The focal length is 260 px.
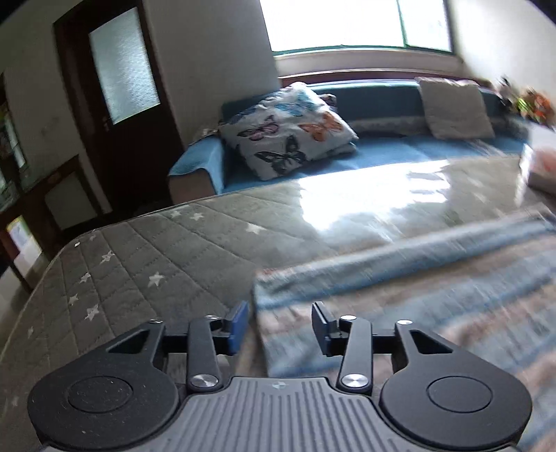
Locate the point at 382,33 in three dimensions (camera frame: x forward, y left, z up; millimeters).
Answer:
(1755, -1003, 2066)

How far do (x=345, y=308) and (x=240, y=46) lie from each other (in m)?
1.780

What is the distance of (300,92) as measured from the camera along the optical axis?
130.9 centimetres

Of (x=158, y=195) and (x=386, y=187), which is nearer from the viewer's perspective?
(x=386, y=187)

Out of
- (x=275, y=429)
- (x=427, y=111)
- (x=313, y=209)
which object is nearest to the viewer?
(x=275, y=429)

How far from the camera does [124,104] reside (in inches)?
66.65

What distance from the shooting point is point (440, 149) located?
1272 mm

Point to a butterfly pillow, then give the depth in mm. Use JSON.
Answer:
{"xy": [285, 132], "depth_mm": 1237}

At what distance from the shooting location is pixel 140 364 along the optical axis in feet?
0.203

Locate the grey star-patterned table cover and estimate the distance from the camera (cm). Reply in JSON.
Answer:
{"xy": [139, 264], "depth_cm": 31.0}

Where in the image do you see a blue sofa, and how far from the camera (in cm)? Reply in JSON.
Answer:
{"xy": [382, 153], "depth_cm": 129.4}

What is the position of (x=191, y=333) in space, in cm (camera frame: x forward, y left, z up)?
(8.6, 3.2, -3.3)

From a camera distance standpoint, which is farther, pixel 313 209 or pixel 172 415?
pixel 313 209

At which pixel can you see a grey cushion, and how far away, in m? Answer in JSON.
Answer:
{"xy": [455, 108], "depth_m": 1.316}

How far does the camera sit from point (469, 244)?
22.8 centimetres

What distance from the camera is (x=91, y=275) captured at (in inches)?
12.40

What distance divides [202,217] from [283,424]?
1.173 ft

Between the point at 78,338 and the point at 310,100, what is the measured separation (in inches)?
58.09

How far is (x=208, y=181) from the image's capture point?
1024 mm

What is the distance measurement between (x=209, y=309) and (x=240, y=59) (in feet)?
5.665

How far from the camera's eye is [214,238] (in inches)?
12.81
